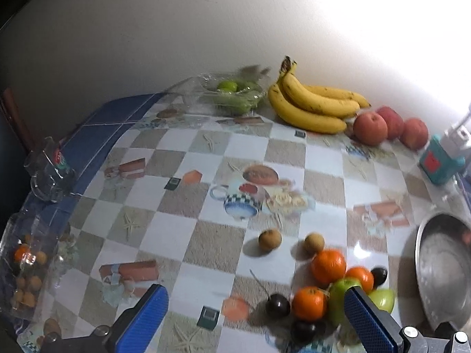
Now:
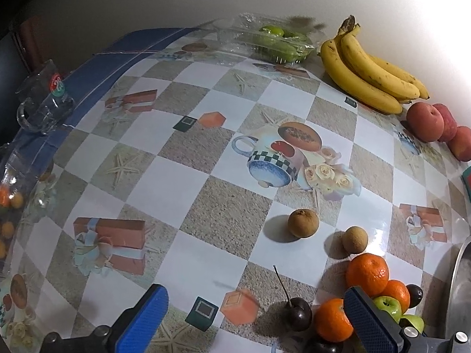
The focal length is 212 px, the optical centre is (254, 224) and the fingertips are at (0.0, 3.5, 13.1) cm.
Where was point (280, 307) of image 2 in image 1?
[264, 303]
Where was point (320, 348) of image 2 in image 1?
[301, 327]
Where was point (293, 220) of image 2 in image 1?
[262, 239]
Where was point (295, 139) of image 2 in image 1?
[257, 179]
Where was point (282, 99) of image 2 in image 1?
[243, 148]
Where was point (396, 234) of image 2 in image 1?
[353, 231]
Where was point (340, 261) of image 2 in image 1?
[306, 262]
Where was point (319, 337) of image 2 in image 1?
[298, 319]
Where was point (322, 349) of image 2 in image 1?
[303, 328]
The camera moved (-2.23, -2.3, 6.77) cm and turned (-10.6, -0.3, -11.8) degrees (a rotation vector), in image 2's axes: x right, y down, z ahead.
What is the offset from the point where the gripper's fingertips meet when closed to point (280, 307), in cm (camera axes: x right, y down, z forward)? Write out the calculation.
Same point in image 1: (264, 303)
Lens distortion: small
Corrected for the turn = (264, 303) rotated by (10.6, 0.3, 11.8) degrees = (253, 261)
Parallax in y = 261 - 307 = -46 px
Pixels from centre = 261 - 224 = 37 px
Depth = (focal length * move down - pixels from centre * move ahead) / parallax = (212 * (-2.3) - 37 * 6.77) / (-46) = (-487.6 - 250.49) / (-46) = -738.09 / (-46) = 16.0 cm
Right of the camera ≈ 2.1 cm
Down from the camera ≈ 6.7 cm
From the fingertips = (right, down, depth) - fingertips = (2.1, 6.7, 16.0) - (0.0, 3.5, 13.1) = (2.1, 3.2, 2.9) cm
Between the fingers? no
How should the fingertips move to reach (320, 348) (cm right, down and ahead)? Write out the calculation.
Same point in image 1: (301, 327)
Lens distortion: too large to triangulate
Depth by eye ≈ 13.9 cm
Right of the camera ≈ 5.2 cm
Down from the camera ≈ 9.7 cm
From the fingertips = (right, down, depth) - fingertips = (5.2, 9.7, 13.9) - (0.0, 3.5, 13.1) = (5.2, 6.2, 0.8) cm
Between the fingers? no
